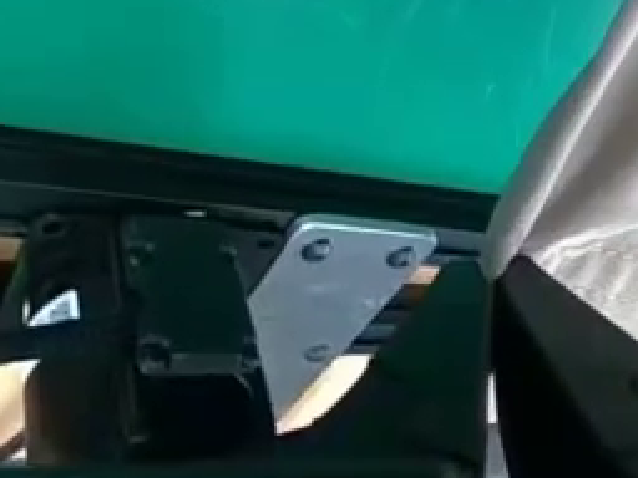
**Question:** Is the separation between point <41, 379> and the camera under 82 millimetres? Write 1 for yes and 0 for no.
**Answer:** 0

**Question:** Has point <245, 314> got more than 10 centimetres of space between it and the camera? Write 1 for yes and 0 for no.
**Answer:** 1

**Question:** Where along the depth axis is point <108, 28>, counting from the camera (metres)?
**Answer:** about 0.176 metres

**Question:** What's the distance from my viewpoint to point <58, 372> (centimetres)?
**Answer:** about 19.2 centimetres

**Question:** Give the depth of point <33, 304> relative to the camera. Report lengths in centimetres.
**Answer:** about 20.8 centimetres

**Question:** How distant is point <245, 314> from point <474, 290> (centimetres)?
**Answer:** about 9.8 centimetres

